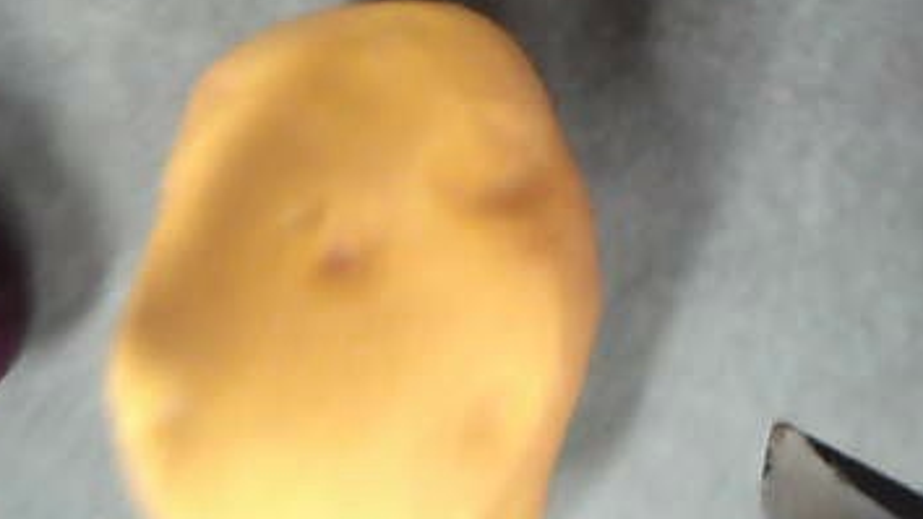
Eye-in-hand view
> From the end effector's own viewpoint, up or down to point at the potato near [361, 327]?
up
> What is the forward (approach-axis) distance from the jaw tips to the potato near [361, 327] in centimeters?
about 1.0 centimeters
